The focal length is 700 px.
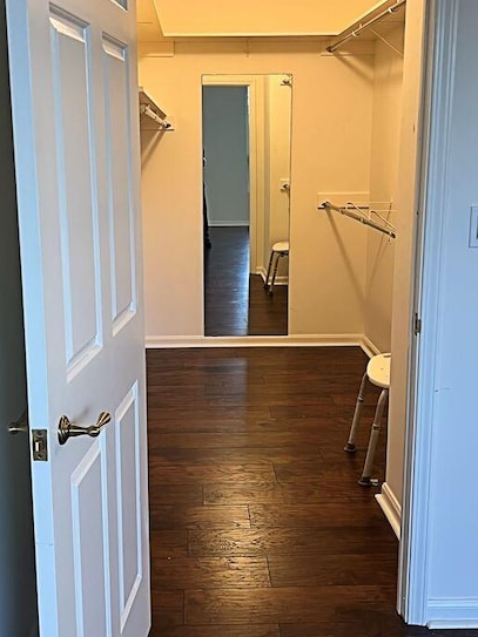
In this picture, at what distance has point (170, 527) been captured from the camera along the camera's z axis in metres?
2.72

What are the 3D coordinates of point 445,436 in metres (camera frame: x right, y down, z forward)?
(0.61, 0.35, 2.10)

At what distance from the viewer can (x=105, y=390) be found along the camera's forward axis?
1.55m

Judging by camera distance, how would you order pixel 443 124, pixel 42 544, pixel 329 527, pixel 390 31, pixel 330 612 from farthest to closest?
1. pixel 390 31
2. pixel 329 527
3. pixel 330 612
4. pixel 443 124
5. pixel 42 544

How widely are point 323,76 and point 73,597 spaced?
423 centimetres

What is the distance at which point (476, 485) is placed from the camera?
84.5 inches

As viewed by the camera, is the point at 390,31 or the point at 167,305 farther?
the point at 167,305

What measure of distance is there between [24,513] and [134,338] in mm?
538

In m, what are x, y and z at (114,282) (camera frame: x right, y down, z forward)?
(-0.29, -0.09, 1.63)

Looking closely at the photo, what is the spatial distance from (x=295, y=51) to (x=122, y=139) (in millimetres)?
3498

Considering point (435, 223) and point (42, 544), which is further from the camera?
point (435, 223)

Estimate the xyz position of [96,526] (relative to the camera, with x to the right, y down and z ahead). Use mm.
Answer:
(-310, 452, 1535)

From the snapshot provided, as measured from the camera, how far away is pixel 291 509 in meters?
2.87

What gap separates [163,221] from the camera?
5030 millimetres

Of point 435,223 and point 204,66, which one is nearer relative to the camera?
point 435,223

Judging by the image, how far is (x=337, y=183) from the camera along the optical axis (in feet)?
16.5

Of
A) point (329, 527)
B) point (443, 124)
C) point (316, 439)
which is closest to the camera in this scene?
point (443, 124)

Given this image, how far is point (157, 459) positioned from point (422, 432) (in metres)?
1.57

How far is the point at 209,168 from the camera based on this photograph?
225 inches

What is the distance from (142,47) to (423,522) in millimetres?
3745

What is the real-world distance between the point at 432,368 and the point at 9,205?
4.09 feet

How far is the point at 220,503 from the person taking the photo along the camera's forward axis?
2902 millimetres

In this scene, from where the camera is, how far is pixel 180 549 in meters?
2.58
